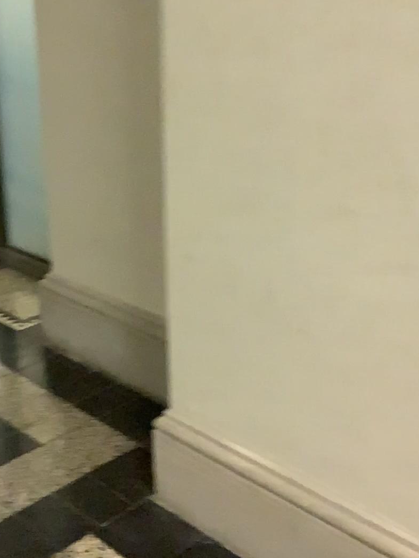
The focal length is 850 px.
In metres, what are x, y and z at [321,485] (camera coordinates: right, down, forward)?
(0.23, 0.43, 1.85)

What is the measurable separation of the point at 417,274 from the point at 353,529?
0.58 m

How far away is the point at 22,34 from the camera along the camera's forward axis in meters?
3.44

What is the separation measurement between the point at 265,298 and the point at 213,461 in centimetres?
46

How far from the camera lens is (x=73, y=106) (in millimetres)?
2684

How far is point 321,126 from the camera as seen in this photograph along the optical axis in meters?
1.60

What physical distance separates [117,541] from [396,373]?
2.82 feet

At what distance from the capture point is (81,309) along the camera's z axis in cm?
292

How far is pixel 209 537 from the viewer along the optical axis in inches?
82.9

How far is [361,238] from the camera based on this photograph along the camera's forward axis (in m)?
1.62

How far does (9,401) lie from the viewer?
107 inches

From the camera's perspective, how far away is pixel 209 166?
1819mm

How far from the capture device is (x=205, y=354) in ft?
6.61

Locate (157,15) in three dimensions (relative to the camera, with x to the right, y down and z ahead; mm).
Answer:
(-114, -585, 1844)

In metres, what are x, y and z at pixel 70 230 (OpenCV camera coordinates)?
(-0.48, -0.17, 2.87)
